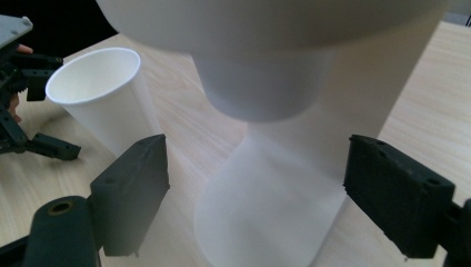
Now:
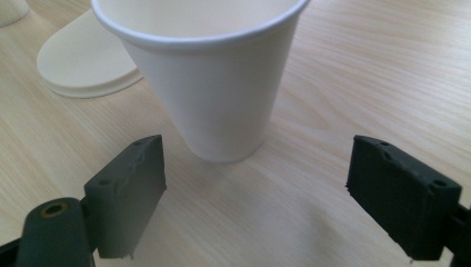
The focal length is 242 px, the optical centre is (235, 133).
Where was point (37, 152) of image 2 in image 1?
out of view
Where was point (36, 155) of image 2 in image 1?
out of view
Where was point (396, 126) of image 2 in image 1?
out of view
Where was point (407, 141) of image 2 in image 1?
out of view
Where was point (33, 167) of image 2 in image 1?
out of view
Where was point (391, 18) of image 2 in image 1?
out of view
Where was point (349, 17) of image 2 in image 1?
out of view
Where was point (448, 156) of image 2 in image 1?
out of view
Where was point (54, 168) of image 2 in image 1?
out of view
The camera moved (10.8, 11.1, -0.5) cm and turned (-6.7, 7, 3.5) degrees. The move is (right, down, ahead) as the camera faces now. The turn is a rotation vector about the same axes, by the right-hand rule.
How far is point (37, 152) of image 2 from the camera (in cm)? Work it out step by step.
In image 1: out of view, so can't triangulate
Depth ~ 15.4 cm
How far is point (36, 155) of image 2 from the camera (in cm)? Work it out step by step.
In image 1: out of view, so can't triangulate
Depth ~ 15.2 cm
